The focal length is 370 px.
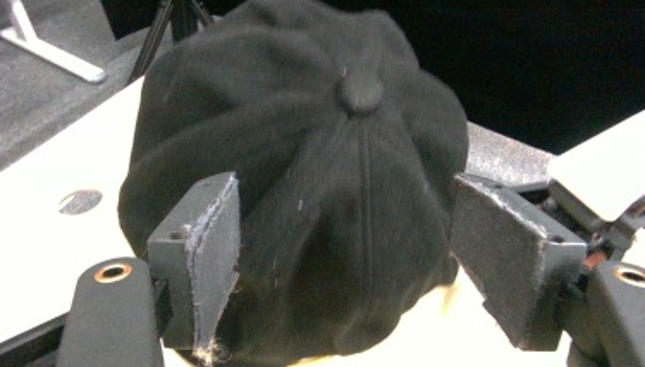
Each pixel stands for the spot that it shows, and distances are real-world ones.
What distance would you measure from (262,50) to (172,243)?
0.121 meters

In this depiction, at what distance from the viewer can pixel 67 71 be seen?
144.8 cm

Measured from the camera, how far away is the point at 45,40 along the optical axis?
5.062 feet

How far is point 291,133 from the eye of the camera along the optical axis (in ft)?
0.494

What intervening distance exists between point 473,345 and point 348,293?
0.944ft

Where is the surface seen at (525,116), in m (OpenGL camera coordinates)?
(0.687, 0.228, -1.273)

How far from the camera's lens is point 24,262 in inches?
13.30

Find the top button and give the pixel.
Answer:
(362,90)

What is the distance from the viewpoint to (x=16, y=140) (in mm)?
1206

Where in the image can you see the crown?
(310, 176)

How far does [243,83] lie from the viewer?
6.45 inches

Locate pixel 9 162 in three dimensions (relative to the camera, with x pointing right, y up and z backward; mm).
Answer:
(-996, 66, -1151)

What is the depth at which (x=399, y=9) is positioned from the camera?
117.3 centimetres

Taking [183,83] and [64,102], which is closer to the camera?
[183,83]

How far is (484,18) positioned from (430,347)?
1.042 metres

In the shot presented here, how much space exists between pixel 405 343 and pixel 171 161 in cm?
28.7

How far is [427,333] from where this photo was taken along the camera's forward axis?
0.367 metres

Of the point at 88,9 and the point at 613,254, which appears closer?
the point at 613,254
